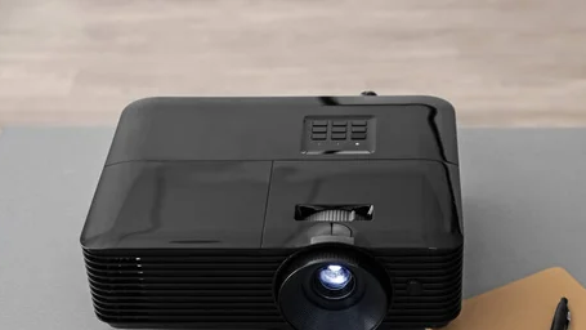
sensor-to-black projector seen at (280,214) distance:
1.40 metres
the projector vent seen at (184,288) camera range:
1.40 metres
the lens housing seen at (329,300) z-depth:
1.42 metres
line length the point at (405,191) to the lens housing seen at (329,300):
0.11 metres
distance between the black projector seen at (280,214) and the projector vent seen at (184,288):
0.10 metres
